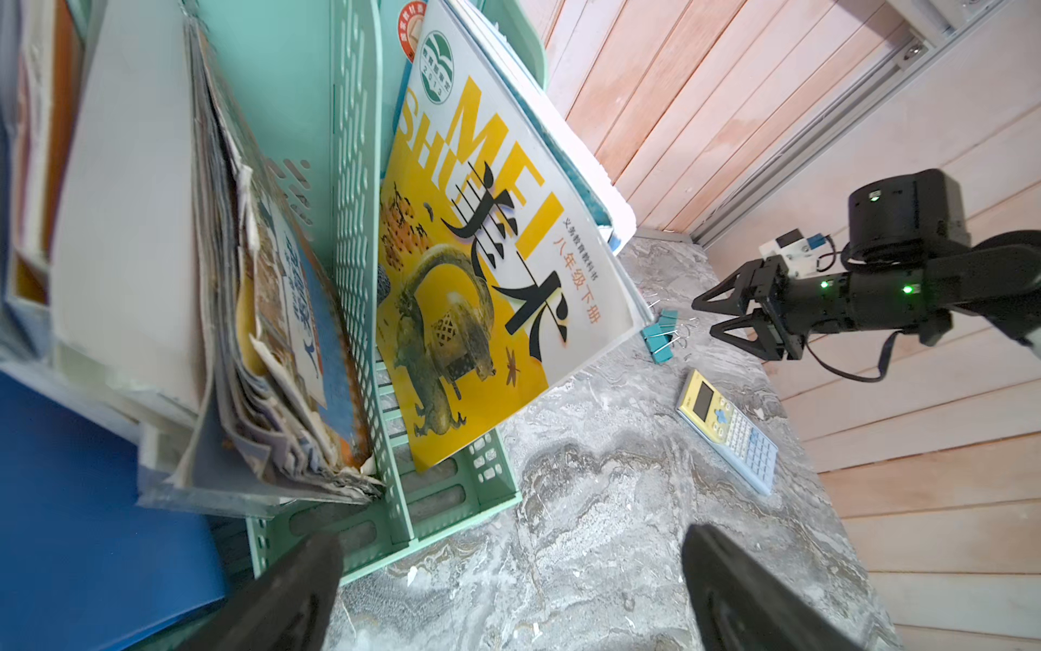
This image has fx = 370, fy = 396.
| the calculator seen at [710, 412]–the mint-green file holder seen at [298, 52] distance | 552mm. |
| camera depth of the mint-green file holder | 203mm. |
